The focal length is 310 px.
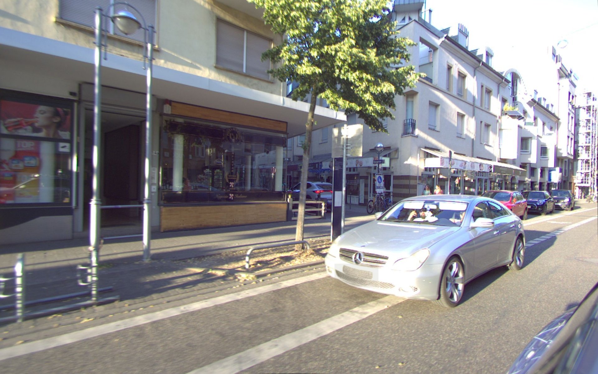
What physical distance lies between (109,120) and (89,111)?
135 centimetres

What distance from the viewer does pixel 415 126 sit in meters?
18.0

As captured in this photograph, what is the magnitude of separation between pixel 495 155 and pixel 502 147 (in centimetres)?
181

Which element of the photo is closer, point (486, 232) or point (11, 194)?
point (486, 232)

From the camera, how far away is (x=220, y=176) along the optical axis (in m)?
19.4

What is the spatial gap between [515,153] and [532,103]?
10.2 m

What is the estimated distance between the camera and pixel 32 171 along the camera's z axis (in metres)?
7.05

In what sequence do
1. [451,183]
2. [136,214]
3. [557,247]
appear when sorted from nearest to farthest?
[557,247] → [136,214] → [451,183]

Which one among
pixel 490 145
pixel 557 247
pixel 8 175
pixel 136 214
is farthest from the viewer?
pixel 490 145

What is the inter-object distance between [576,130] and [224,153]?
1986 inches

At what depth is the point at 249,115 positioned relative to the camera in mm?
10525

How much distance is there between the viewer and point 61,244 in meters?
6.83

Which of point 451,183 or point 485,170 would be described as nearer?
point 451,183

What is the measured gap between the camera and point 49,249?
641 cm

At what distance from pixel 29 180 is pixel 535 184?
44.2 meters

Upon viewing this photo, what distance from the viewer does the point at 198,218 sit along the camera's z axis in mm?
9432

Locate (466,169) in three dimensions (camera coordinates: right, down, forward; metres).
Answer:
(12.41, -0.95, 22.35)

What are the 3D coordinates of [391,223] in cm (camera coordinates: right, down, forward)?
(155, 61, 493)

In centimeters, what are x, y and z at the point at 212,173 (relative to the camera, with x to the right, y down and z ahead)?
(-514, -58, 1923)

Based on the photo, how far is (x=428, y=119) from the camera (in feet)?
60.9

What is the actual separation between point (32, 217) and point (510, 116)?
105ft

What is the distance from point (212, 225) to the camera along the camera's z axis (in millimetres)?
9625

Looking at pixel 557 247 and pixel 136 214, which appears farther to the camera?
pixel 136 214
